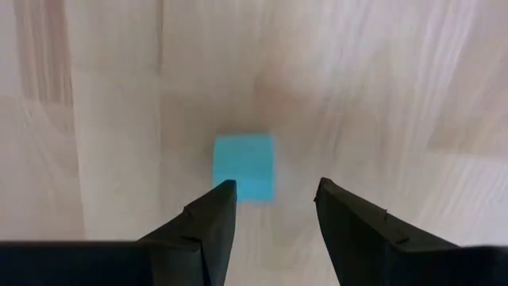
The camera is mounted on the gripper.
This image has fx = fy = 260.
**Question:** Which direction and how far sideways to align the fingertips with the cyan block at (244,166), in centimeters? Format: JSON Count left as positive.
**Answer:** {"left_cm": 1.6}

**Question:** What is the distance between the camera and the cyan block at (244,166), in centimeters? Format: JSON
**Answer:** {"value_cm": 11.9}

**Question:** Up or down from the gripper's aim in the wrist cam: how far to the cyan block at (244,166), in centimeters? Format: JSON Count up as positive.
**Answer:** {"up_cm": 0.5}

